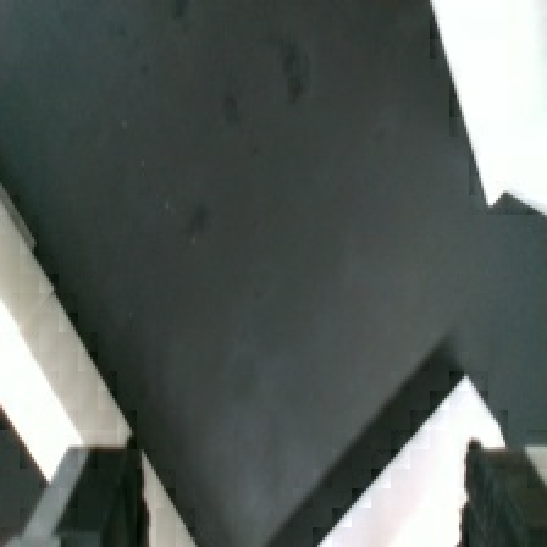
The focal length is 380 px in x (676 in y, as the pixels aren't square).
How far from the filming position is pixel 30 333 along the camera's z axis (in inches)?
6.59

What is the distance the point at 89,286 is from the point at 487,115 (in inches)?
7.59

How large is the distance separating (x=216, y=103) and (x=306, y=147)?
4.4 cm

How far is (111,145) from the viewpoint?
0.593 ft

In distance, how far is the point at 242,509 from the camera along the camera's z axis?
0.216 meters

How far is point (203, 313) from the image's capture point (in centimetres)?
19.6

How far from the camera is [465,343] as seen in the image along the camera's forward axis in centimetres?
20.6

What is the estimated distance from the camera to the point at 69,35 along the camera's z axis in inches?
6.77

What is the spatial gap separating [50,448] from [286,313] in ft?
0.369

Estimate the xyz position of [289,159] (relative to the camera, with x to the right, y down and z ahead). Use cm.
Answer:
(0.6, -3.0, 18.6)

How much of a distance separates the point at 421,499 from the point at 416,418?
2.8 cm

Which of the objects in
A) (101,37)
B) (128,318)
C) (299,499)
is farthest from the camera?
(299,499)

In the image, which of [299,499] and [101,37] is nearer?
[101,37]

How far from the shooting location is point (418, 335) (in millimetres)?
204

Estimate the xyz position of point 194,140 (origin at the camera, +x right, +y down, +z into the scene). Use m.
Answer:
(-0.039, -0.034, 0.182)

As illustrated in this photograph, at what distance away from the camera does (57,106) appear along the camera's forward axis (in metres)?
0.177

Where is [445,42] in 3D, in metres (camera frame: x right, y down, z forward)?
(0.078, -0.059, 0.180)

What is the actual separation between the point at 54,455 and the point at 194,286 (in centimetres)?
7.3

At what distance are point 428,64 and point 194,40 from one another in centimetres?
10.9

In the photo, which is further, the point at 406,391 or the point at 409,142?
the point at 406,391

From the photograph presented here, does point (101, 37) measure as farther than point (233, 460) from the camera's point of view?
No

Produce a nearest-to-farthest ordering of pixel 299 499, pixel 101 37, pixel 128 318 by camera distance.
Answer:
pixel 101 37
pixel 128 318
pixel 299 499

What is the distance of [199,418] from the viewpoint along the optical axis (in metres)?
0.206
